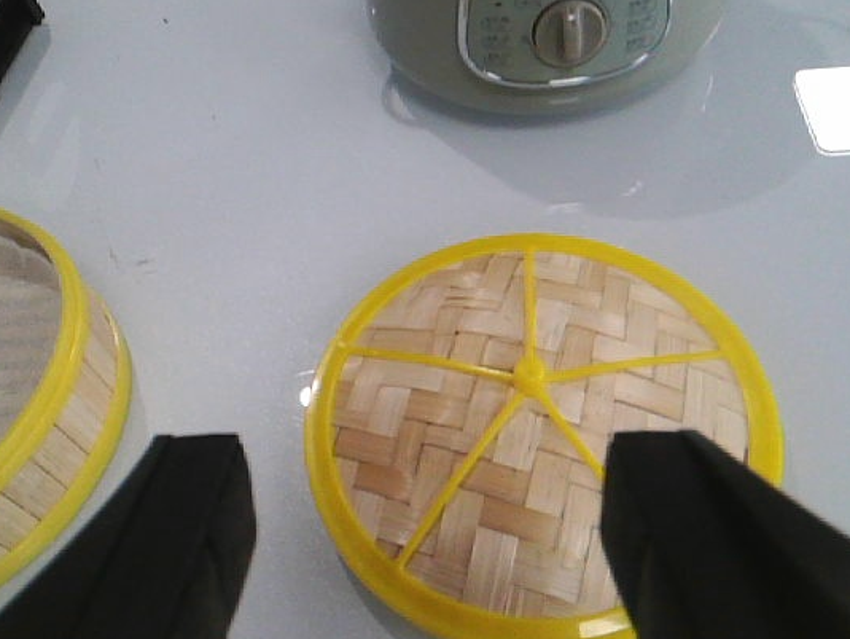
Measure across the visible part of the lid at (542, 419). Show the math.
Actual span ≈ 21.8 cm
Edge pixels: (384, 601), (670, 274)
Span in pixels = √((670 - 384)² + (601 - 274)²) = 434 px
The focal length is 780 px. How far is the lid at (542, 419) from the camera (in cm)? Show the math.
Distance from the camera = focal length × actual span / span in pixels = 780 × 21.8 / 434 = 39.2 cm
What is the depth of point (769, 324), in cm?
41.3
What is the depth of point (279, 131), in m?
0.553
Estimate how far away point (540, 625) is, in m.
0.317
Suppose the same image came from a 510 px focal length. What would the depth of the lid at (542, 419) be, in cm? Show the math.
Distance from the camera = focal length × actual span / span in pixels = 510 × 21.8 / 434 = 25.6 cm
